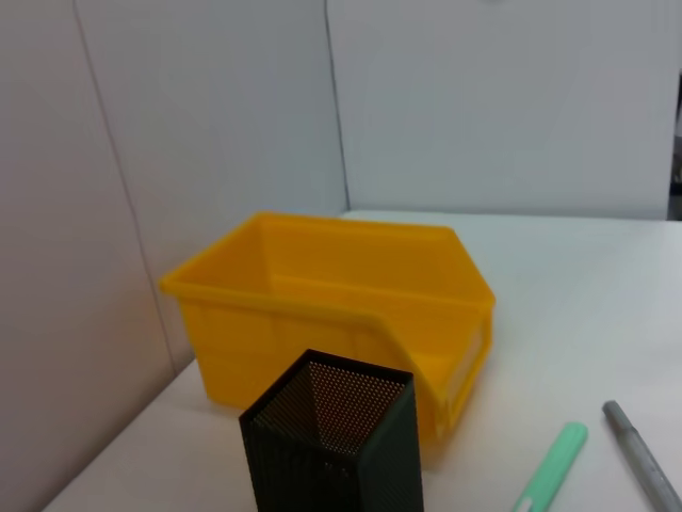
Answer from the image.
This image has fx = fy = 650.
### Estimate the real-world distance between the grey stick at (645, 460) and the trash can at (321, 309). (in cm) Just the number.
22.3

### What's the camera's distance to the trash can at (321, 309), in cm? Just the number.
41.7

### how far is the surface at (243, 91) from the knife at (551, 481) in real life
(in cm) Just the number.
45.1

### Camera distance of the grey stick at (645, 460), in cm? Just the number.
40.9

